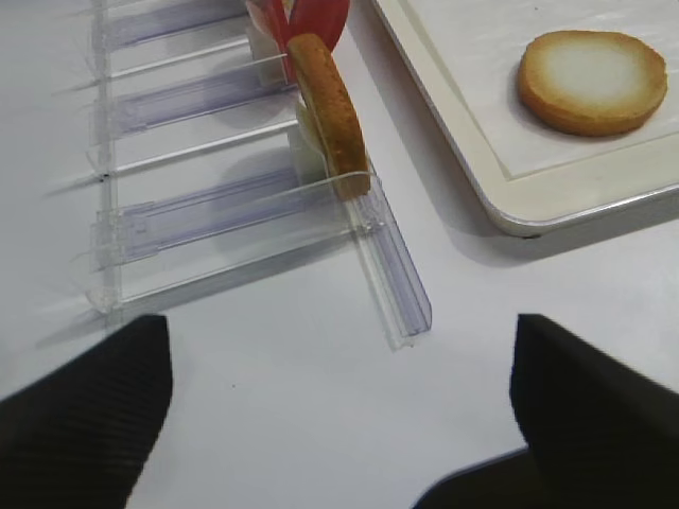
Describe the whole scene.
A clear plastic rack with several slots stands on a white surface, holding a brown bun-like piece upright with something red behind it. To the right is a pale tray with a white lining and a round, golden-brown bun-like item on it. Dark gripper fingers show at the bottom corners.
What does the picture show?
A white surface with a clear slotted rack holding a brown bun-like piece, next to a pale tray with a round bun-like item on it.
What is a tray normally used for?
Holding or carrying items
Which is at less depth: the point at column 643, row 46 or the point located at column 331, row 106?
The point located at column 331, row 106.
